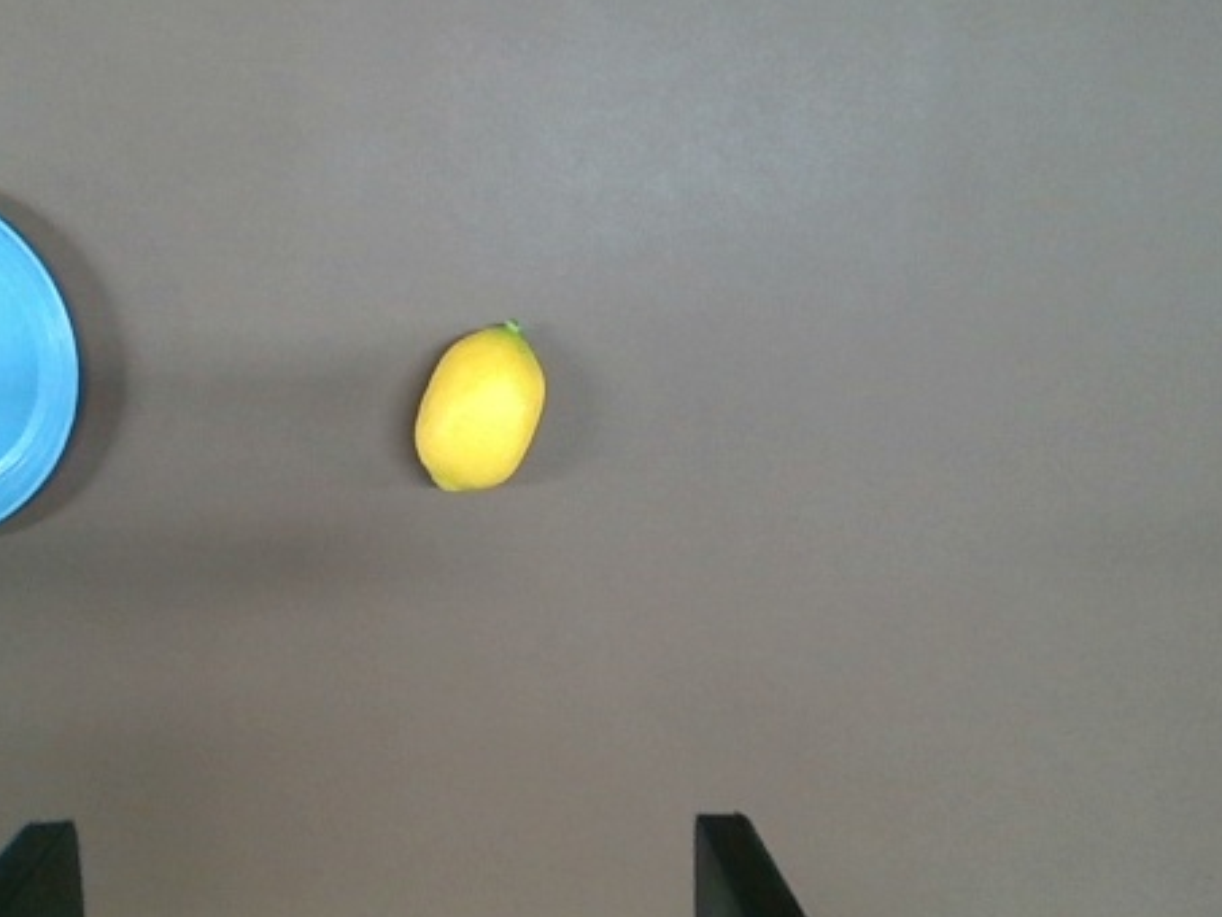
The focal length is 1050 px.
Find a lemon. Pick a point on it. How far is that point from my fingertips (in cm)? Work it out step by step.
Where the fingertips would meet: pixel (391, 832), depth: about 16.4 cm
Lemon: pixel (481, 408), depth: about 51.7 cm
Ahead = object depth - fingertip depth = 51.7 - 16.4 = 35.3 cm
Right of the fingertips: about 2.1 cm
Down from the fingertips: about -8.1 cm
Straight-line distance = sqrt(ahead^2 + right^2 + down^2) = sqrt(35.3^2 + 2.1^2 + (-8.1)^2) = 36.3 cm
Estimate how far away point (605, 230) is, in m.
0.56
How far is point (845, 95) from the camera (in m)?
0.55
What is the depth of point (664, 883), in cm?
64.0
